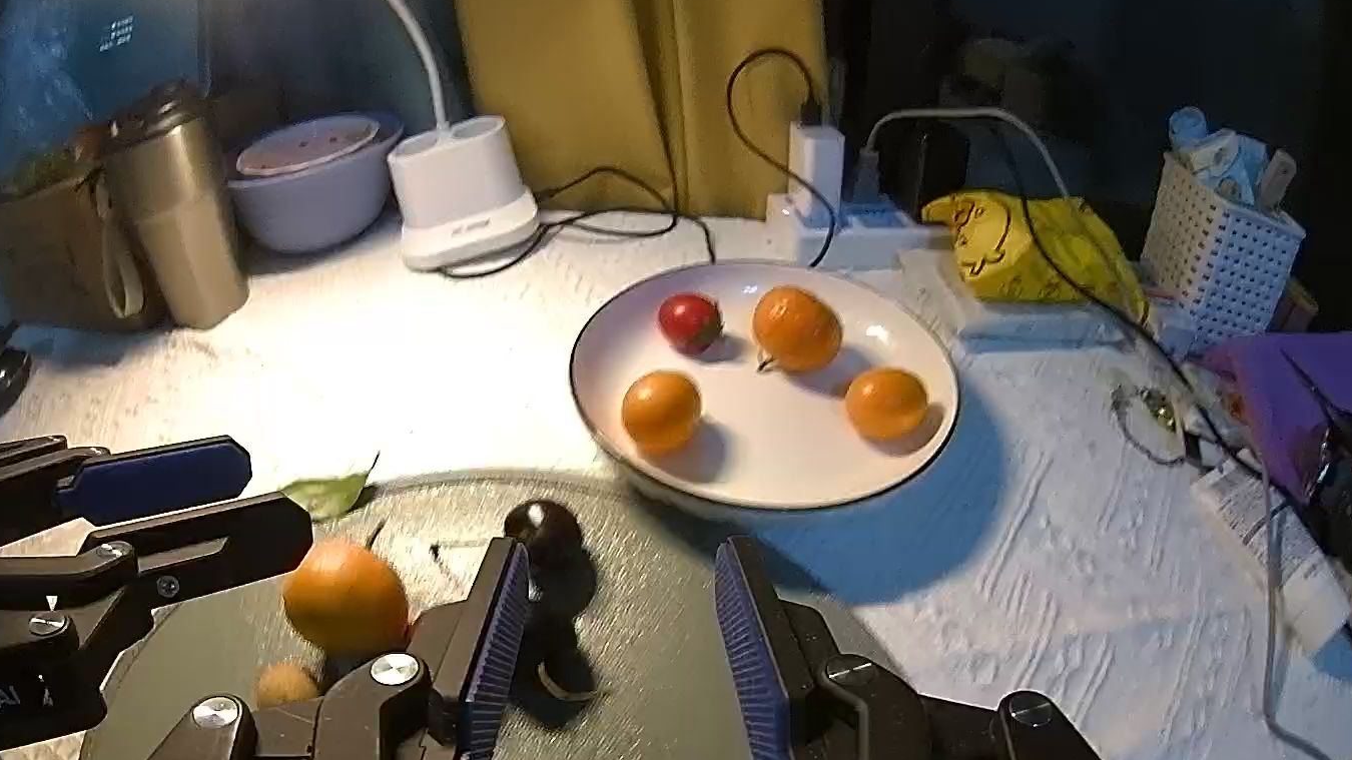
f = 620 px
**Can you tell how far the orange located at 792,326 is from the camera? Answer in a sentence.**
In this image, the depth of the orange located at 792,326 is roughly 27.4 cm.

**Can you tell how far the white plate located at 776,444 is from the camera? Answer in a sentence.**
In this image, the depth of the white plate located at 776,444 is roughly 26.2 cm.

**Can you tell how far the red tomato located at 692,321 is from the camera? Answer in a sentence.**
In this image, the depth of the red tomato located at 692,321 is roughly 30.1 cm.

